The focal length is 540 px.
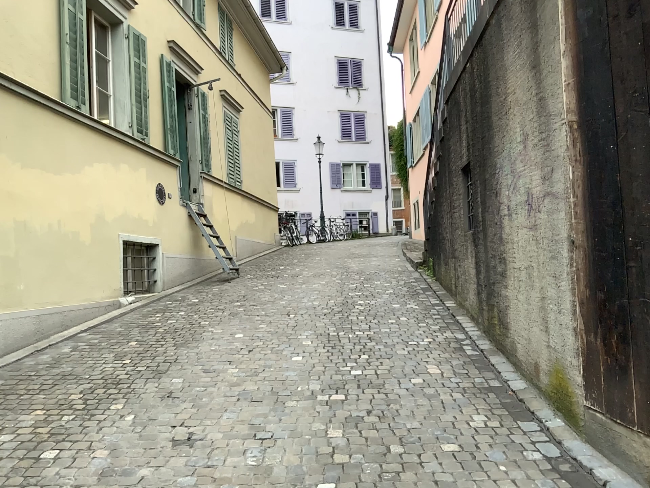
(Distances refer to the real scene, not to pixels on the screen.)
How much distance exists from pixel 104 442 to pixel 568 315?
286 cm

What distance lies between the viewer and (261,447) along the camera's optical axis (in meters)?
3.14

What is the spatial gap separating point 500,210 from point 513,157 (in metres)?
0.56

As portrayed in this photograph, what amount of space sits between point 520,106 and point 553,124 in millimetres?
647

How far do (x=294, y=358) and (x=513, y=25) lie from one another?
323 centimetres

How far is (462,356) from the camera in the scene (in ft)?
15.8

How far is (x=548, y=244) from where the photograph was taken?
134 inches

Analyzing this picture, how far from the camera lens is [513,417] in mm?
3500

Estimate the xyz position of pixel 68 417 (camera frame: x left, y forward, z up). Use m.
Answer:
(1.69, 3.62, -1.16)

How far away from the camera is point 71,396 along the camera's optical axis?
4016mm

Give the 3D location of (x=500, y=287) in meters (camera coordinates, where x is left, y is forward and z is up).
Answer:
(-1.54, 4.59, -0.37)

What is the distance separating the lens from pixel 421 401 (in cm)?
378

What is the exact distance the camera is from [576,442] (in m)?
3.06

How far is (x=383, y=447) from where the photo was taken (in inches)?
123

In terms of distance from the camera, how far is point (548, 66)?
329 cm

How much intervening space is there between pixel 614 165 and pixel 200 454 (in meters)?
2.68

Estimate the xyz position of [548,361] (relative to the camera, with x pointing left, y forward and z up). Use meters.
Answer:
(-1.49, 3.51, -0.76)
